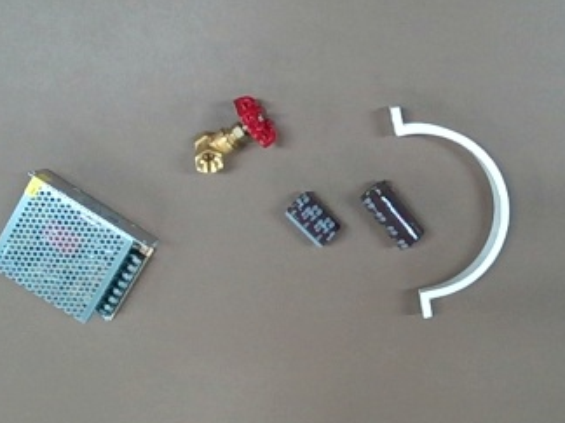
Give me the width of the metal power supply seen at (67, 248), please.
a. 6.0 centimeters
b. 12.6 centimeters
b
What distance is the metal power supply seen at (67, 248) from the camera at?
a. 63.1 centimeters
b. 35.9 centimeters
a
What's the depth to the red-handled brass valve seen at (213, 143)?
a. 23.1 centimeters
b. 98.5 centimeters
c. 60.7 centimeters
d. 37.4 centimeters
c
